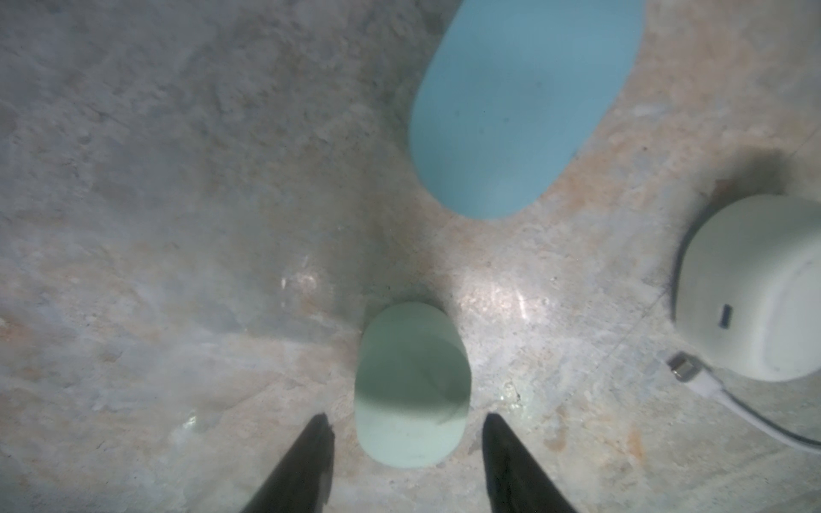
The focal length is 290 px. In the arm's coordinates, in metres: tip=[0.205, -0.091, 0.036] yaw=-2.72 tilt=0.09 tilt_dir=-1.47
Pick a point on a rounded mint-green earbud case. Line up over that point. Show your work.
Rounded mint-green earbud case: pixel (411, 386)
Spot straight below the gripper: (405, 418)
Error right in the image ≈ 0.002 m
Error up in the image ≈ 0.012 m
Image right, in the arm's axes = (cos(yaw), sin(yaw)) = (cos(-2.72), sin(-2.72)) = (-0.912, -0.409)
Image up, in the arm's axes = (-sin(yaw), cos(yaw)) = (0.409, -0.912)
Move = error right * image right + error up * image up = 0.002 * (-0.912, -0.409) + 0.012 * (0.409, -0.912) = (0.003, -0.012) m
New position = tip + move = (0.205, -0.091) + (0.003, -0.012) = (0.208, -0.103) m
Length of the move = sqrt(0.003^2 + (-0.012)^2) = 0.012 m
Already lined up (within 0.02 m)? 0.012 < 0.02, so yes
